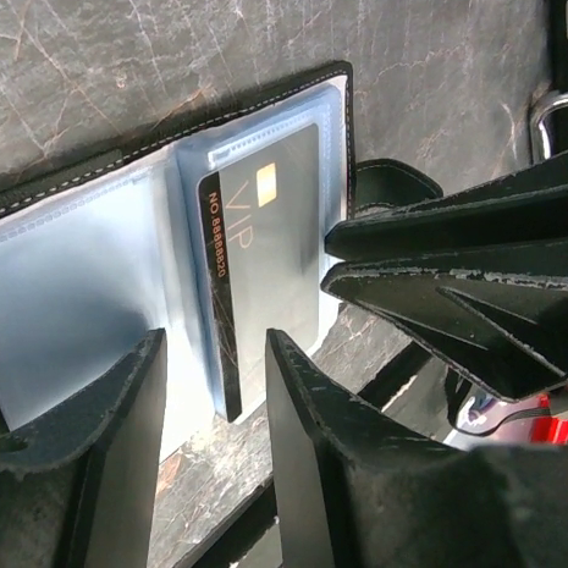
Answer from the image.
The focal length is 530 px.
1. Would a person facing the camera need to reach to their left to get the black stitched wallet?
no
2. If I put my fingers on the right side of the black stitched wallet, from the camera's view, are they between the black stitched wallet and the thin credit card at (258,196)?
yes
